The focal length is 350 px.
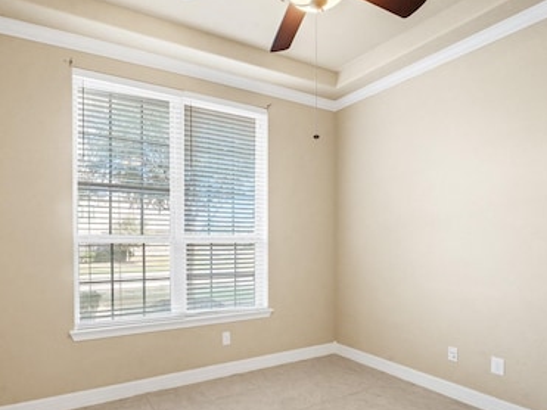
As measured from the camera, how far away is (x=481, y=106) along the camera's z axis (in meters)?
3.07

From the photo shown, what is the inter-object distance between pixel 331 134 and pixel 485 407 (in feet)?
9.54

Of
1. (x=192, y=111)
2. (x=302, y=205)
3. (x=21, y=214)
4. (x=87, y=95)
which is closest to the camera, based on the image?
(x=21, y=214)

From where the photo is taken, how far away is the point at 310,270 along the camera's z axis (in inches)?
154

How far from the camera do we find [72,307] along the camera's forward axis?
8.00 feet

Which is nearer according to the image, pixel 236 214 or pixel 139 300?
pixel 139 300

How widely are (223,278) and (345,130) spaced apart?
7.00 ft

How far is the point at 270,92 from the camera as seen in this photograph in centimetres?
376

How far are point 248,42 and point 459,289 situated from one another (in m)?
2.76

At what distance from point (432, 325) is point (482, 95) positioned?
1901 mm

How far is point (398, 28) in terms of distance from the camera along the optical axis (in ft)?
10.6

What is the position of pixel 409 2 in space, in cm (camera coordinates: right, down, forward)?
(68, -104, 207)

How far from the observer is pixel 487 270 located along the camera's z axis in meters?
2.93

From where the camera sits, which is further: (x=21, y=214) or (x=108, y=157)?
(x=108, y=157)

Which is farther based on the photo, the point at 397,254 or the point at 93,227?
the point at 397,254

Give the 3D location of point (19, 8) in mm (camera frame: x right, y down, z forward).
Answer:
(-1703, -1306, 2256)

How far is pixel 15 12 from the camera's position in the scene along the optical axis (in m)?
2.29

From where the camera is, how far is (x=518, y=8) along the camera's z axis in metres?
2.79

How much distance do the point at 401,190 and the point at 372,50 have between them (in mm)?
1328

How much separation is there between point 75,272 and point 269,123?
2.34 m

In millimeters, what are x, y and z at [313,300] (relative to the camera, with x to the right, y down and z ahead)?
(408, 1074, 3915)

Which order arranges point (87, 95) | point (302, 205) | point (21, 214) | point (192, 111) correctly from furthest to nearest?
1. point (302, 205)
2. point (192, 111)
3. point (87, 95)
4. point (21, 214)

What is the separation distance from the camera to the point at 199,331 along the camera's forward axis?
10.1ft
